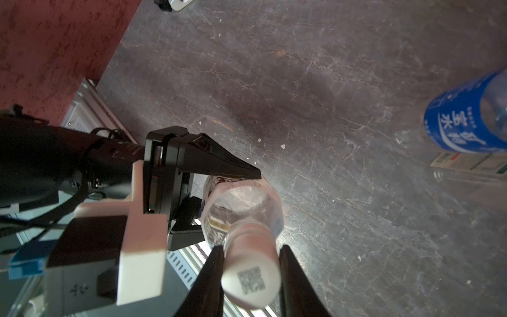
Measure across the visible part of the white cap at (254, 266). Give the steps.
True span ≈ 2.6 cm
Edge pixels: (223, 266), (279, 266)
Span in the image = 279 − 223 = 56 px
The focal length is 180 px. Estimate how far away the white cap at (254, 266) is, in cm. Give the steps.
Distance from the camera = focal length × true span ÷ span in the image = 180 × 2.6 ÷ 56 = 8.4 cm
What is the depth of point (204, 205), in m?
0.14
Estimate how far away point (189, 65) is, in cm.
40.9
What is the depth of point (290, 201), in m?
0.34
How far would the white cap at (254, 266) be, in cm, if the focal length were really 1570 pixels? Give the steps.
Distance from the camera = focal length × true span ÷ span in the image = 1570 × 2.6 ÷ 56 = 72.9 cm
